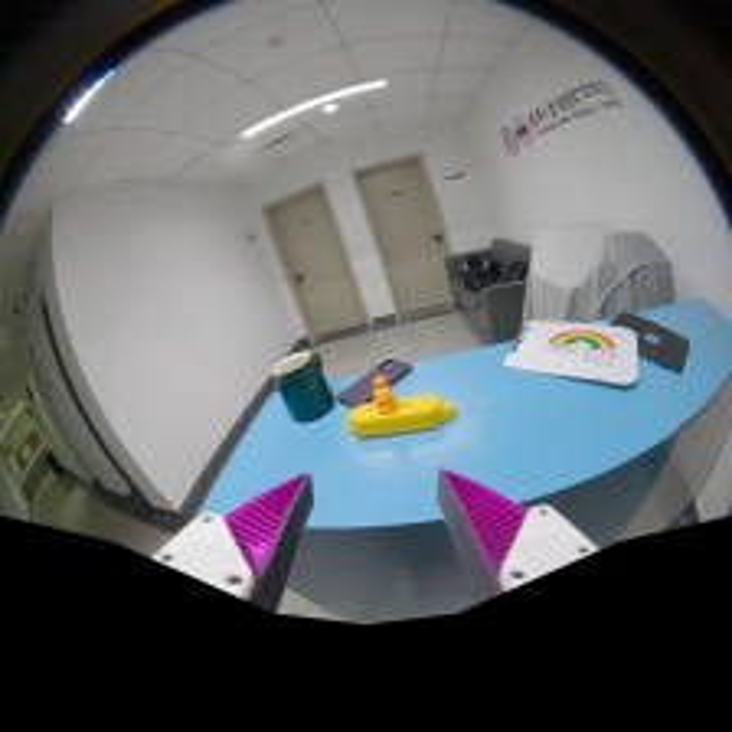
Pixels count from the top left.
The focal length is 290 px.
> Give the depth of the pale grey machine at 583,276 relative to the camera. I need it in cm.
Somewhere near 69.7cm.
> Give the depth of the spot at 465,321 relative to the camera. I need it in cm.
307.7cm from the camera.
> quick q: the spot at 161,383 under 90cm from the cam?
No
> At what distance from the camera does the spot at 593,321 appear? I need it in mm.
It's 714mm away.
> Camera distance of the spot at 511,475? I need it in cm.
Roughly 30.0cm from the viewpoint.
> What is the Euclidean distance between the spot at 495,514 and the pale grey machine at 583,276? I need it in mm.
The distance is about 956mm.
